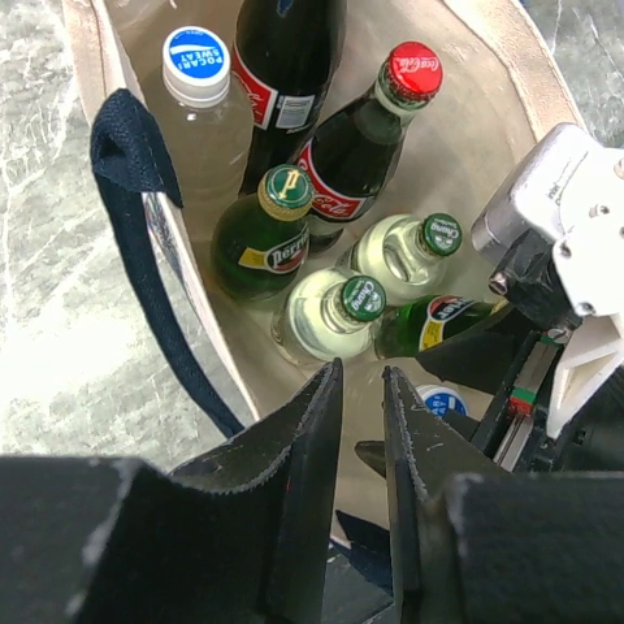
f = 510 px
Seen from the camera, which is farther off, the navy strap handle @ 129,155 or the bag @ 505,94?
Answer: The bag.
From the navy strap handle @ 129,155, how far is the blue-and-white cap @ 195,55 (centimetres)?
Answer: Close to 8.9 cm.
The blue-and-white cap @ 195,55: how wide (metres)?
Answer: About 0.029 m, judging by the image.
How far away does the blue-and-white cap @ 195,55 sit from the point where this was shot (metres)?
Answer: About 0.234 m.
